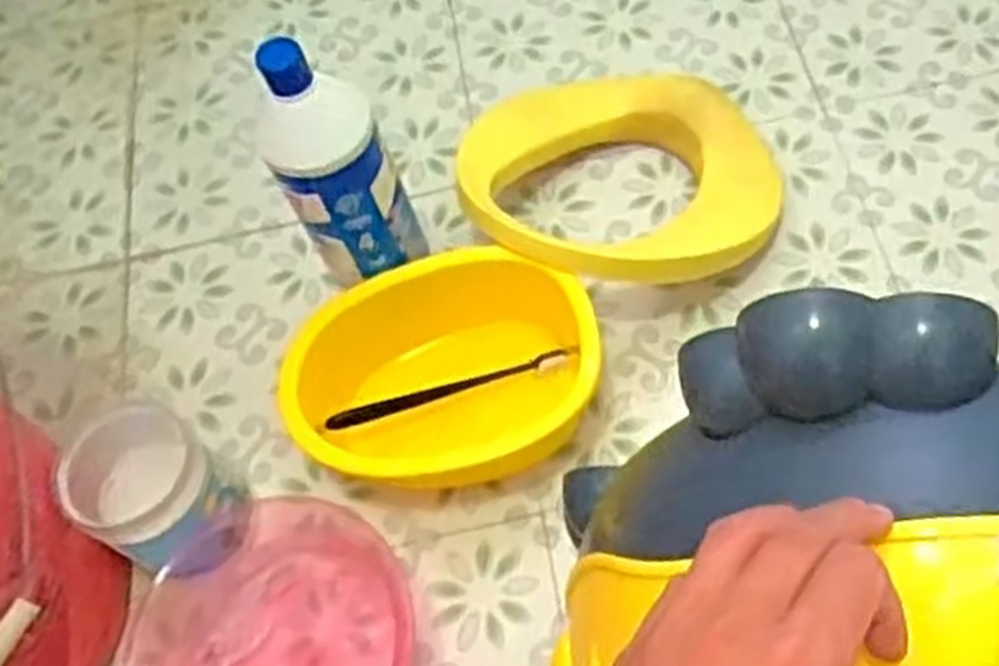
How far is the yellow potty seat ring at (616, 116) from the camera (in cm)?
82.8
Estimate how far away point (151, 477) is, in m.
0.671
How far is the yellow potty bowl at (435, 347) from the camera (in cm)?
76.2
